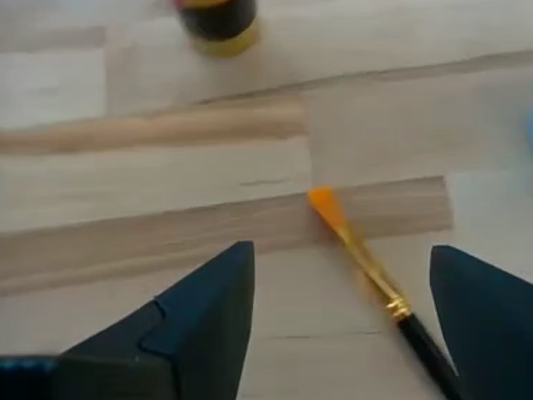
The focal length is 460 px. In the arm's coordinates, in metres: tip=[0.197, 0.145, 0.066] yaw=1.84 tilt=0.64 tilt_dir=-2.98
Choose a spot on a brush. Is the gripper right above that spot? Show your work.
Brush: at (376, 283)
Spot straight below the gripper: (316, 282)
Error right in the image ≈ 0.023 m
Error up in the image ≈ -0.001 m
Image right, in the arm's axes = (cos(yaw), sin(yaw)) = (cos(1.84), sin(1.84)) = (-0.266, 0.964)
Image up, in the arm's axes = (-sin(yaw), cos(yaw)) = (-0.964, -0.266)
Move = error right * image right + error up * image up = 0.023 * (-0.266, 0.964) + (-0.001) * (-0.964, -0.266) = (-0.005, 0.022) m
New position = tip + move = (0.197, 0.145) + (-0.005, 0.022) = (0.192, 0.167) m
Distance to move = sqrt((-0.005)^2 + 0.022^2) = 0.023 m
Lined up (within 0.02 m)? 0.023 >= 0.02, so no
